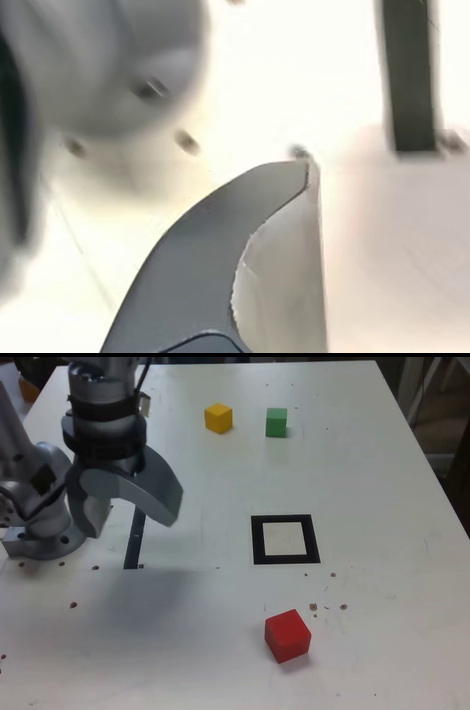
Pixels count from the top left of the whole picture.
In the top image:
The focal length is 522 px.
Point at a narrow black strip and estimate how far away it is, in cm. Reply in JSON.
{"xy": [404, 27], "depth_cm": 18.7}
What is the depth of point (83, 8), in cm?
16.3
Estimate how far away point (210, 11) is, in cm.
19.6
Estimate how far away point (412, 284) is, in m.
0.256
